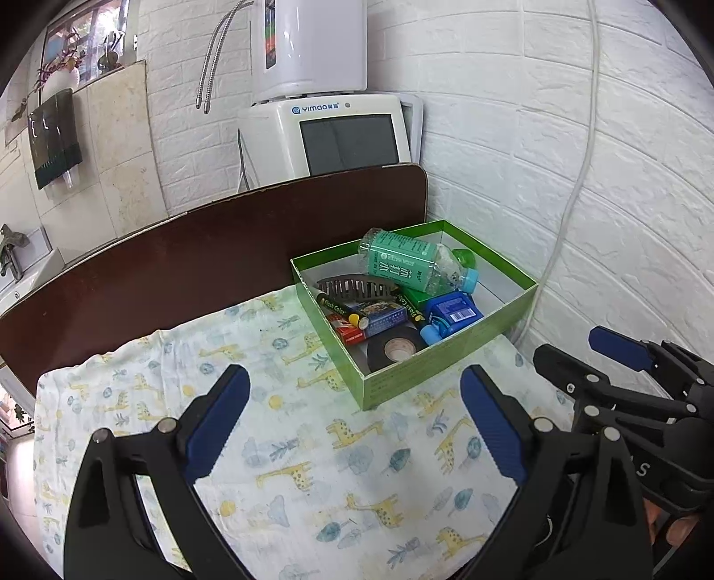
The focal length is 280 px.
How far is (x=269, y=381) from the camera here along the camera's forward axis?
0.287 m

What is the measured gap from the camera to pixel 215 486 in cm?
18.5

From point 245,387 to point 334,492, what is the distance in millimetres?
174

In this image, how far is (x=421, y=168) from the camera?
1.283 ft

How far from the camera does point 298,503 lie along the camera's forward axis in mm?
184

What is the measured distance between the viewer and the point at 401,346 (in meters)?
0.303

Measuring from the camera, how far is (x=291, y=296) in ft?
1.272

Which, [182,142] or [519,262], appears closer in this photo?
[519,262]

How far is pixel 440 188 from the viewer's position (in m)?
0.427

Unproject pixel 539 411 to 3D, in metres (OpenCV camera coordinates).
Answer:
(0.206, 0.136, 0.239)

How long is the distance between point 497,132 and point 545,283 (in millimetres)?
216

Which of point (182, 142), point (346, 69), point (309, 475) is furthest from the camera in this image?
point (182, 142)

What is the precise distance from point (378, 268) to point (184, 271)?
0.247 metres

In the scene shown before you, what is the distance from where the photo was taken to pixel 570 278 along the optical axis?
0.900ft

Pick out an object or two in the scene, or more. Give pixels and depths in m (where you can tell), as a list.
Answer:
- dark brown board (179, 268): 0.285 m
- screen (339, 134): 0.352 m
- green soda water bottle (411, 263)
- blue box (453, 312): 0.292 m
- white cable (579, 179)
- giraffe-print cloth (277, 446): 0.228 m

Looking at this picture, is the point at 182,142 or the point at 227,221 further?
the point at 182,142

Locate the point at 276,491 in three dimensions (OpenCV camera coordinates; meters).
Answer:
(-0.075, 0.181, 0.191)

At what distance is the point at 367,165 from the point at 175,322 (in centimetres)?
36.5
